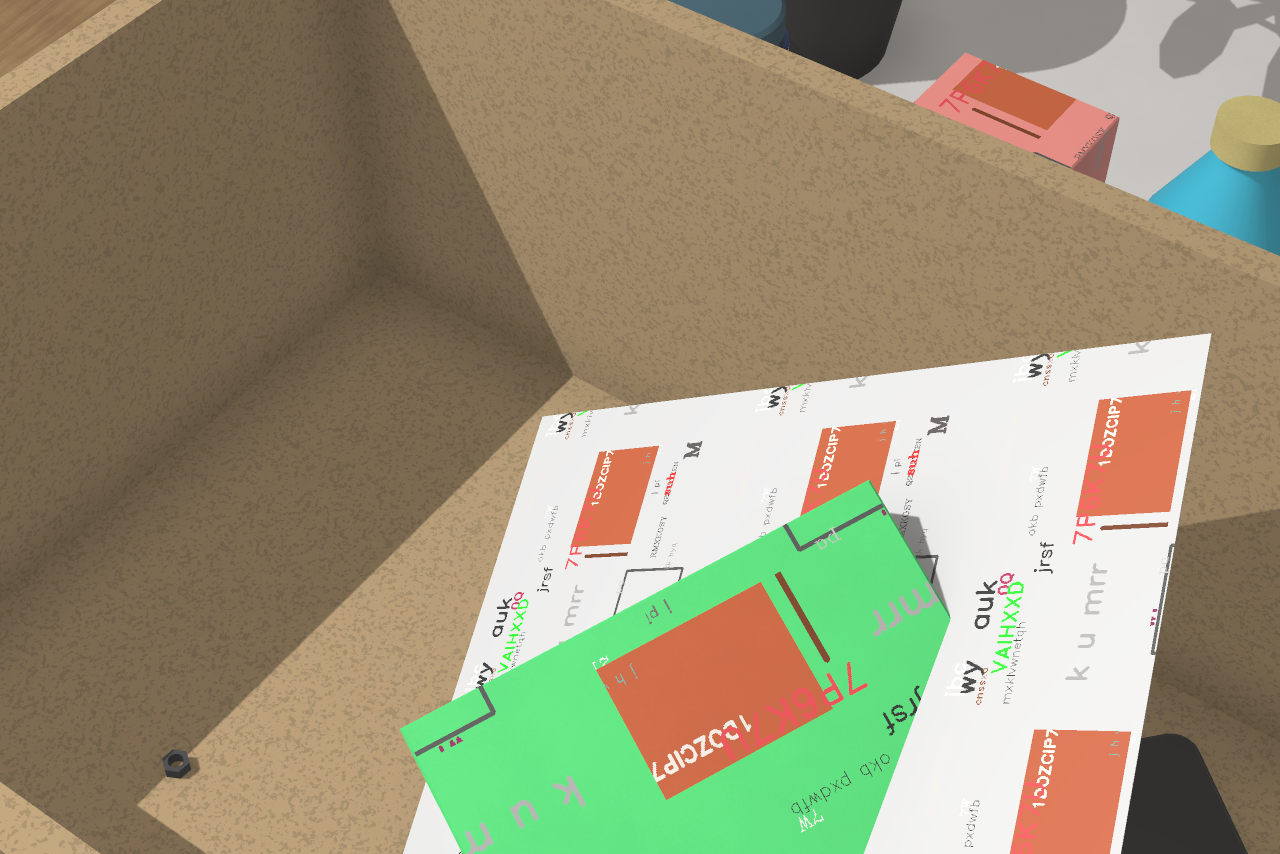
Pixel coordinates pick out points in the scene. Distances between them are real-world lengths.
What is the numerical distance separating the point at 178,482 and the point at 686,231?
0.26 metres

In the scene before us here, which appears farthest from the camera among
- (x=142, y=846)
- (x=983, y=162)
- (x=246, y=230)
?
(x=246, y=230)

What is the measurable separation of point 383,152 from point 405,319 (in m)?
0.09

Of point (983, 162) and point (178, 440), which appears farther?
point (178, 440)

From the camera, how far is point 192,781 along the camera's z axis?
0.78 m

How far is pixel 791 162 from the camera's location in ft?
2.46

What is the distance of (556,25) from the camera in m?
0.78

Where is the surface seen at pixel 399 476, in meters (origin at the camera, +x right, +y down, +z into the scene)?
(-0.106, 0.022, 0.882)

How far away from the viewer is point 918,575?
633mm

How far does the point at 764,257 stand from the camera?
0.79 m

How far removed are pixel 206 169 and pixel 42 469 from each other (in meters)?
0.14

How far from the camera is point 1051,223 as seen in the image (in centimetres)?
69.3

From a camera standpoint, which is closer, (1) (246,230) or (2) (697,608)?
(2) (697,608)

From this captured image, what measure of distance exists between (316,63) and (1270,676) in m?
0.47

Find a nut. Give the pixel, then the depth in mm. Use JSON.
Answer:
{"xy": [174, 758], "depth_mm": 780}

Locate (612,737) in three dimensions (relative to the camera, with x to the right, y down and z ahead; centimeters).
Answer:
(-0.9, 9.6, 61.7)

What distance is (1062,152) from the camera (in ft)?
2.74

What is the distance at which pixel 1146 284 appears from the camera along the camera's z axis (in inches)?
26.94
